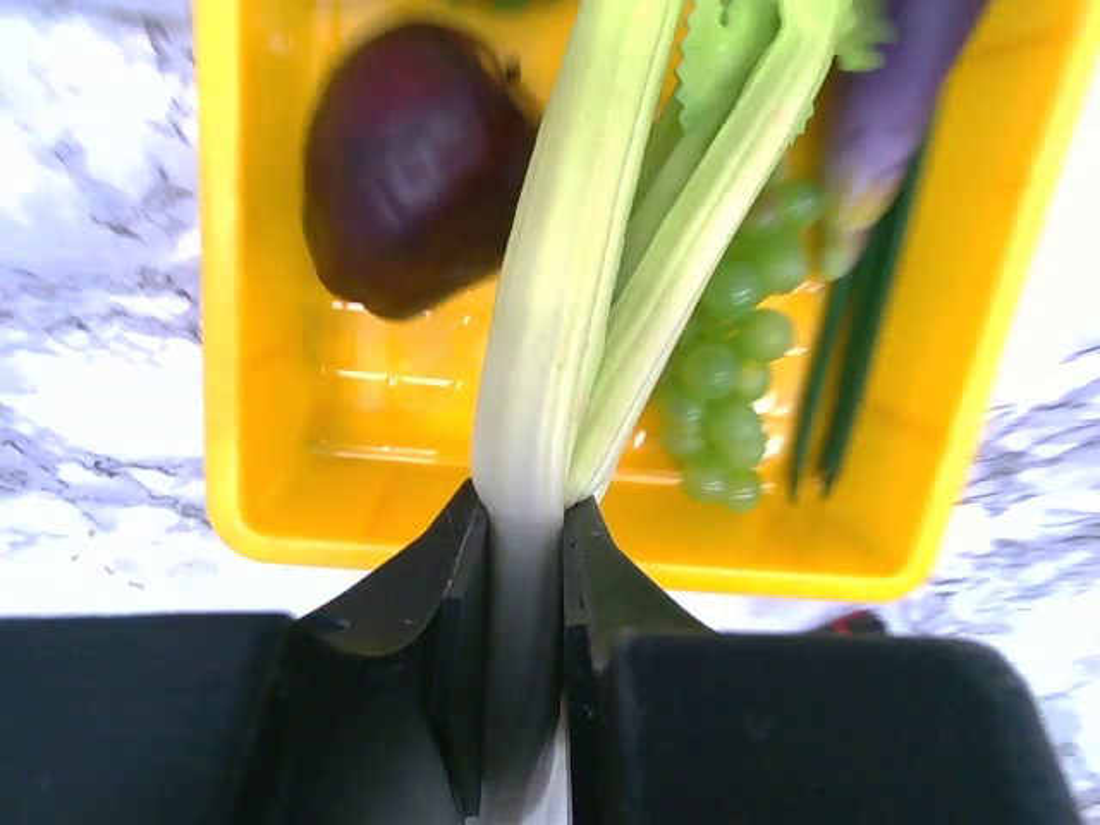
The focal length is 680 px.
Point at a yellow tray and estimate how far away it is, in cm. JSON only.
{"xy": [341, 411], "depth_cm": 26.4}
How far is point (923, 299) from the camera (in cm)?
23.7
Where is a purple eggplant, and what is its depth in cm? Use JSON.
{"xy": [884, 103], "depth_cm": 20.9}
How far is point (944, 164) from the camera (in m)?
0.230
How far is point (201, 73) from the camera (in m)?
0.171
